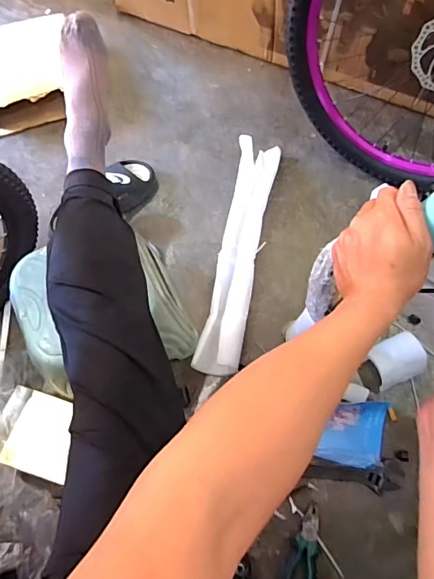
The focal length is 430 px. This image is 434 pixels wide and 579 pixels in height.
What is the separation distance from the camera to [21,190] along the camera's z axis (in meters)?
0.73

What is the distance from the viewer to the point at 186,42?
3.846 feet

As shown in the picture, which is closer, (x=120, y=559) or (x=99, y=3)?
(x=120, y=559)

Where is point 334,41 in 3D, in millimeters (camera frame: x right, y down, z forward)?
(275, -584, 952)

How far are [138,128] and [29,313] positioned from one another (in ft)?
1.92

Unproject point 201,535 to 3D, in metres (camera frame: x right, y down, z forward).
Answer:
(-0.007, 0.134, 0.250)

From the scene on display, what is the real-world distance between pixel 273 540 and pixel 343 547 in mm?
124

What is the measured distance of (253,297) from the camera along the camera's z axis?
36.48 inches

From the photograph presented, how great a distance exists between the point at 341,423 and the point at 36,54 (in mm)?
1091

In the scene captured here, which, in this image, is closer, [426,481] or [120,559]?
[120,559]

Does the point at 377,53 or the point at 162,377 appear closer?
the point at 162,377

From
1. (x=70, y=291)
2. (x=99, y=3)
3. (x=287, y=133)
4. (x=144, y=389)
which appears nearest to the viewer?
(x=144, y=389)

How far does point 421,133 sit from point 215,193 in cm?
48.9

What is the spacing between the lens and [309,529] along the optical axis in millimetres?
794

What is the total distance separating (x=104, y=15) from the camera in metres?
1.21

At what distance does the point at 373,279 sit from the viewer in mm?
396

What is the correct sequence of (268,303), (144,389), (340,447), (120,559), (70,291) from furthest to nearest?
1. (268,303)
2. (340,447)
3. (70,291)
4. (144,389)
5. (120,559)

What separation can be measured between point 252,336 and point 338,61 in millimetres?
703

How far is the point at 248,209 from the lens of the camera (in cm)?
92.7

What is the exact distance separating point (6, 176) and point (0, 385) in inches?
16.63

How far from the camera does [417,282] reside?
39.1cm

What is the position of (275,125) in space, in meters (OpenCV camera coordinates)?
(0.150, -0.422, 1.064)

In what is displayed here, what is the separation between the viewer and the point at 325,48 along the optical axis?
973mm
